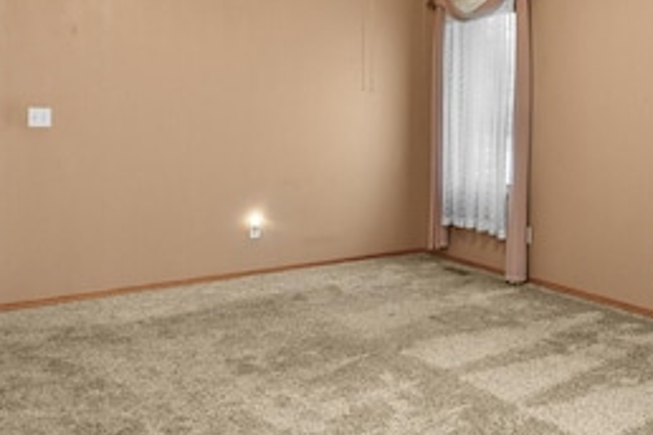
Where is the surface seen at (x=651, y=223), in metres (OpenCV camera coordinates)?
(1.96, 0.04, 4.21)

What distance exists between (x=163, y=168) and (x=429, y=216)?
2262 mm

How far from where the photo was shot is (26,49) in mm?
4896

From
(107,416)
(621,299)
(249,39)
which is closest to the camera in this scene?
(107,416)

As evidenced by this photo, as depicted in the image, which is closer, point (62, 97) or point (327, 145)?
point (62, 97)

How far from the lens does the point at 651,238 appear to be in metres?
4.22

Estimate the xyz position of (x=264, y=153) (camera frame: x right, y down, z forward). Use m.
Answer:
(-0.42, -0.49, 5.70)

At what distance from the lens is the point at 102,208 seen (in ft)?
17.1

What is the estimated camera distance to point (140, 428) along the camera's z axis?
3052mm

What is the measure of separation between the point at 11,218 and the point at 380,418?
2970mm

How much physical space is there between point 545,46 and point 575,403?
276cm

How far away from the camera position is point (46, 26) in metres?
4.93

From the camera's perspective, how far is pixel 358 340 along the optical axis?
160 inches

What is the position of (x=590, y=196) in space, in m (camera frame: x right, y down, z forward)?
(1.74, -0.14, 4.64)

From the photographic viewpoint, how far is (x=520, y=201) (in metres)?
5.14

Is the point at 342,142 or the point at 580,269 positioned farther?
the point at 342,142

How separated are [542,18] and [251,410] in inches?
130

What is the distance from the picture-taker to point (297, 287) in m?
5.34

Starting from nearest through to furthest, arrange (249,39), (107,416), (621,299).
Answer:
(107,416) → (621,299) → (249,39)

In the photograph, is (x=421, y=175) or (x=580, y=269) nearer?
(x=580, y=269)

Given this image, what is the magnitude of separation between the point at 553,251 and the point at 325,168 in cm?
193

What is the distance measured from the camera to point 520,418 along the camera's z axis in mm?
2906

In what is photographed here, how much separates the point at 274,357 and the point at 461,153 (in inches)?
104
